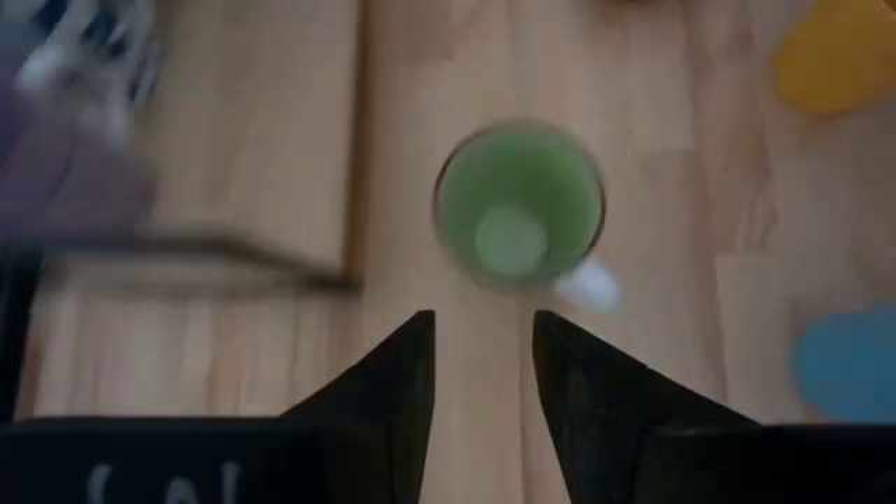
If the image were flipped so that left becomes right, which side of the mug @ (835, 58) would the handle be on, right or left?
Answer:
right
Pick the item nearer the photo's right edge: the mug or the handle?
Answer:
the mug
